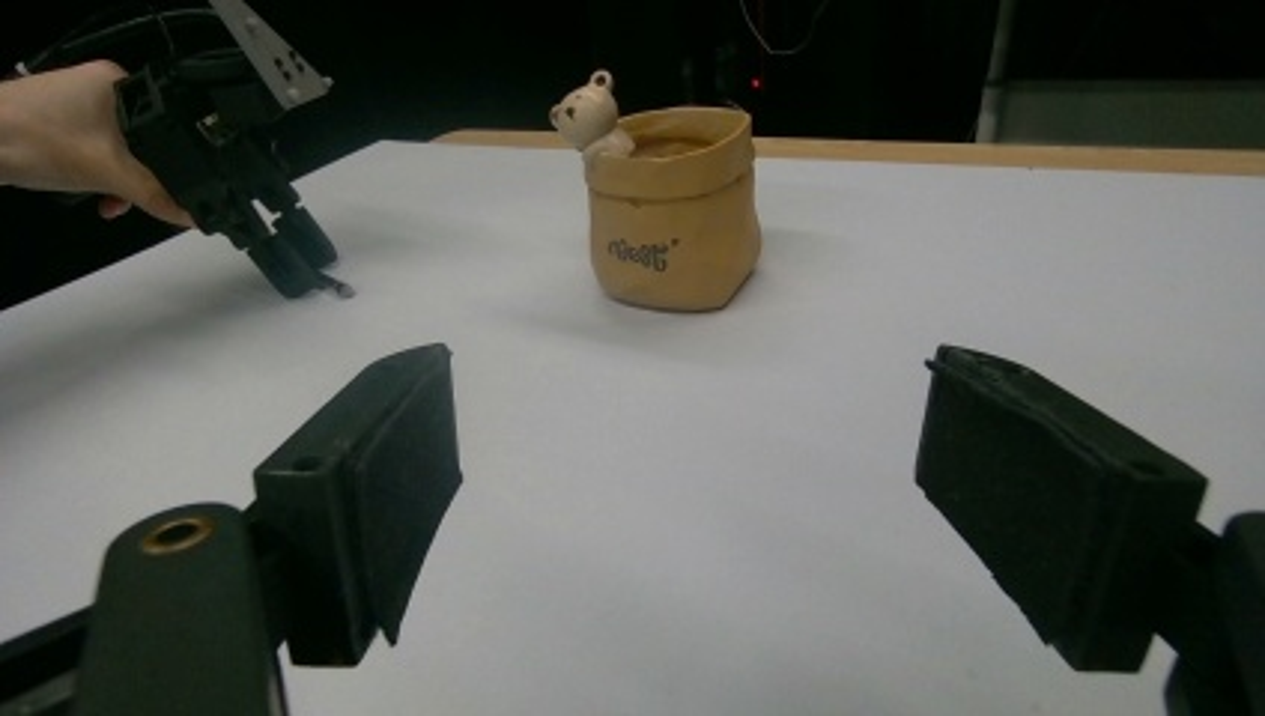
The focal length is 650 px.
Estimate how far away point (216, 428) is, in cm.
29.8
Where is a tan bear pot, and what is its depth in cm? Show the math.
Pixel: (672, 225)
Edge pixels: (591, 216), (752, 204)
Size in pixels = sqrt((752 - 591)^2 + (216 - 204)^2) = 161 px
True size ≈ 7.3 cm
Depth = focal length * true size / size in pixels = 650 * 7.3 / 161 = 29.5 cm
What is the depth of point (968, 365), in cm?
9.1
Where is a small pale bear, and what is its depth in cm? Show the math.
Pixel: (586, 111)
Edge pixels: (559, 130), (616, 111)
Size in pixels = sqrt((616 - 559)^2 + (130 - 111)^2) = 60 px
True size ≈ 2.6 cm
Depth = focal length * true size / size in pixels = 650 * 2.6 / 60 = 28.2 cm
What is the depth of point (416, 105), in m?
0.915
